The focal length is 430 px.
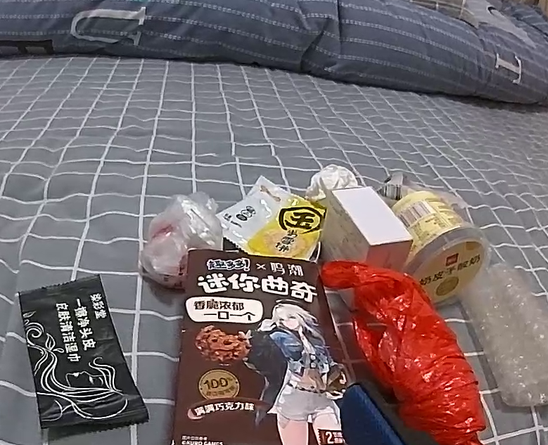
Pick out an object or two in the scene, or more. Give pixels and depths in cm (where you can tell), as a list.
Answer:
- round yellow yogurt tub (442,248): 30.6 cm
- crinkled red plastic bag (413,356): 23.6 cm
- small white carton (367,223): 31.5 cm
- yellow wrapper (281,223): 38.9 cm
- knotted clear bag (179,242)
- folded blue quilt (203,10): 76.4 cm

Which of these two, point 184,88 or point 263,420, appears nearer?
point 263,420

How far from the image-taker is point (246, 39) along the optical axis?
2.662 ft

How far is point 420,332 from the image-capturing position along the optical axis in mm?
247

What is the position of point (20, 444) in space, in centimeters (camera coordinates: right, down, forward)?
(-13.1, 11.9, 17.9)

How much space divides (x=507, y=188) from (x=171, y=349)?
57.0cm

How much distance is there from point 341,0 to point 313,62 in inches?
6.14

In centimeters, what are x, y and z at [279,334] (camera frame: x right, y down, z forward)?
(0.4, 6.1, 23.4)

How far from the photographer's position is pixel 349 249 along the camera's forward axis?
32.2 centimetres

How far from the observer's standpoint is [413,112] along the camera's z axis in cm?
82.7

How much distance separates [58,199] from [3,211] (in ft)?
0.176

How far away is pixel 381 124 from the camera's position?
728 mm

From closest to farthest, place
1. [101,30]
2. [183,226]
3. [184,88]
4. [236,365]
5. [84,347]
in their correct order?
[236,365] < [84,347] < [183,226] < [184,88] < [101,30]

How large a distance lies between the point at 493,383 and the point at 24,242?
1.271 ft

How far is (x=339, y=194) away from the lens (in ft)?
1.123

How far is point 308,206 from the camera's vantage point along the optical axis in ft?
1.360

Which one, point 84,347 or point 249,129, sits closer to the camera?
point 84,347

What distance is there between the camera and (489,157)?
0.708 meters
